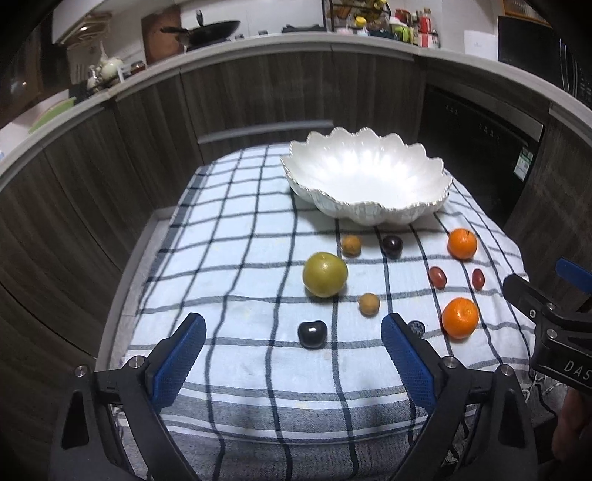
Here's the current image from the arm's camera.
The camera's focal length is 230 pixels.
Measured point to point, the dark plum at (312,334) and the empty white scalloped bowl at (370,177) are 32.3 centimetres apart.
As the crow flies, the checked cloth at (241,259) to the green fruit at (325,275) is 12.4 centimetres.
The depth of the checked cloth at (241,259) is 29.2 centimetres.
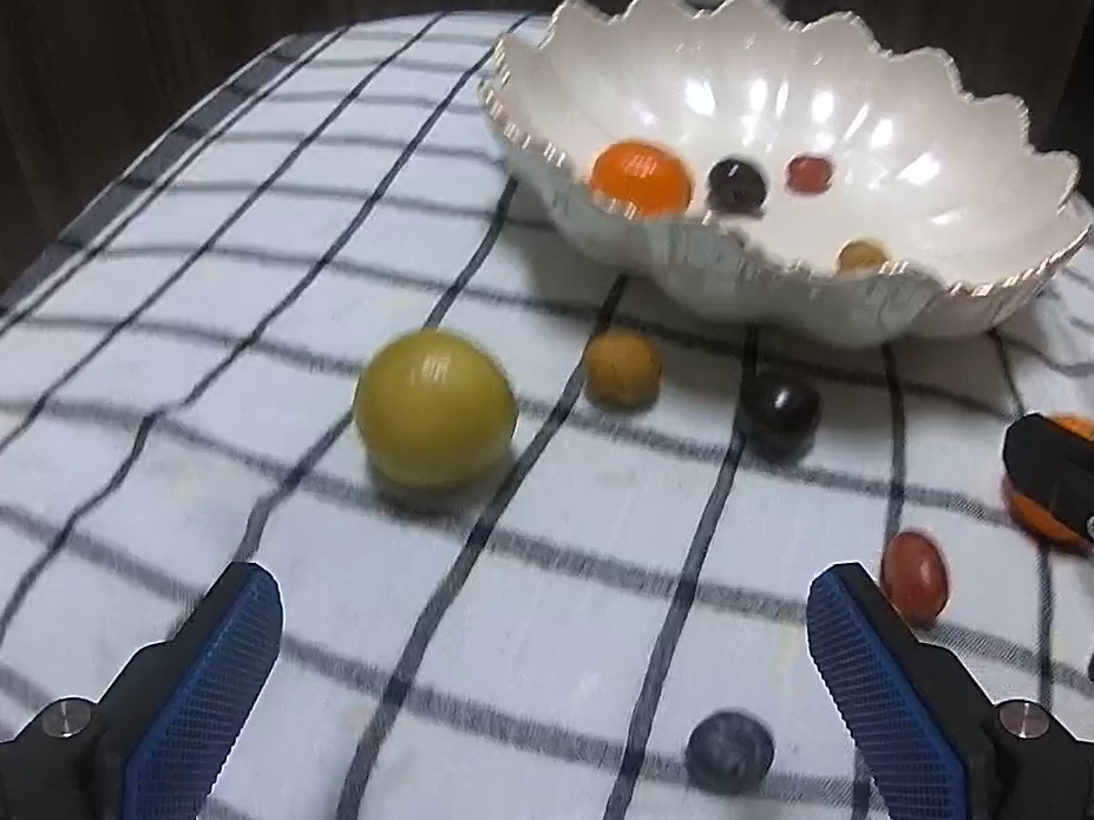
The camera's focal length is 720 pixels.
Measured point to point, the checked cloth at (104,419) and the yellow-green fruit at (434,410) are 13.7 centimetres apart.
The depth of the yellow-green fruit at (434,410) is 19.3 centimetres.
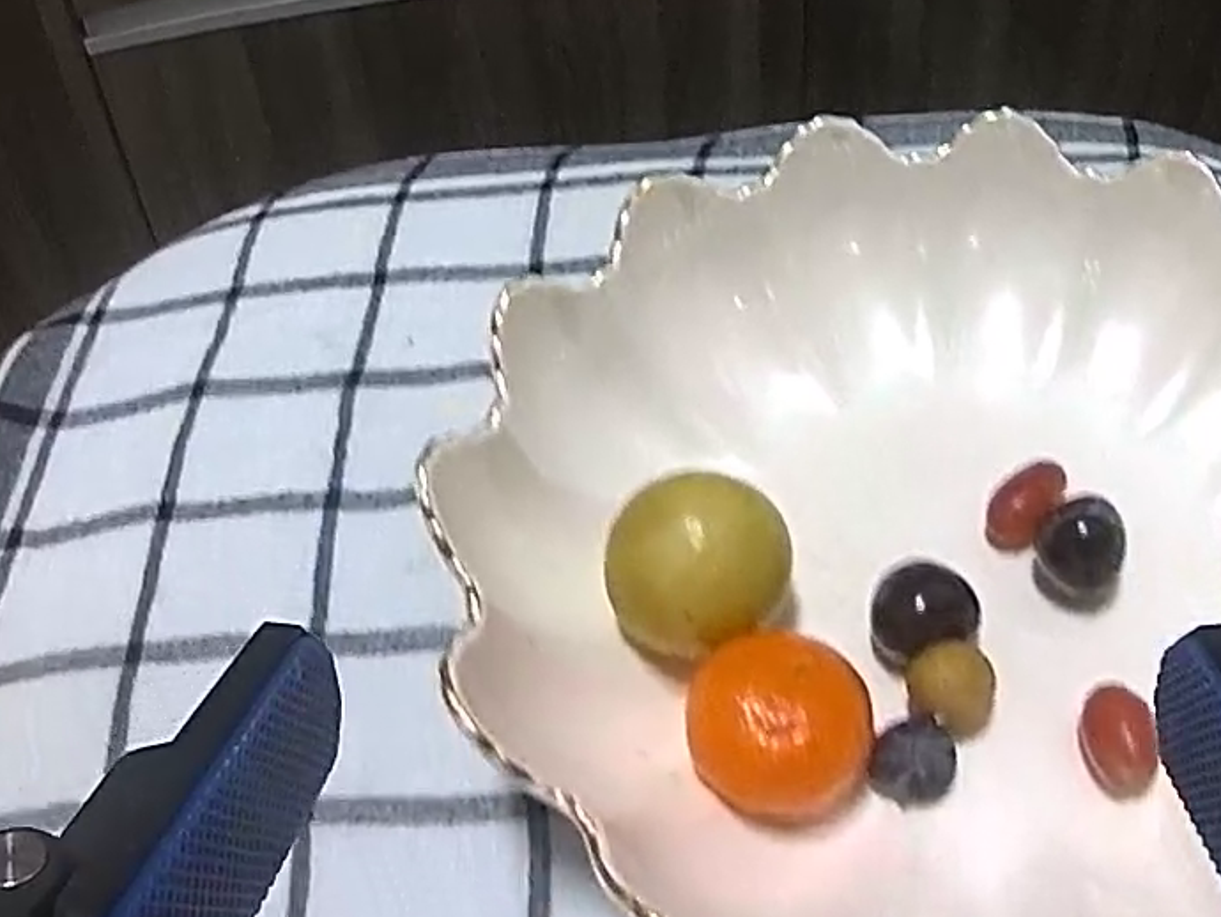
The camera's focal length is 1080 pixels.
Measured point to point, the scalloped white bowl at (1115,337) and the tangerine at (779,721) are 18.3 centimetres apart.
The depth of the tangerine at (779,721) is 22.9 centimetres.
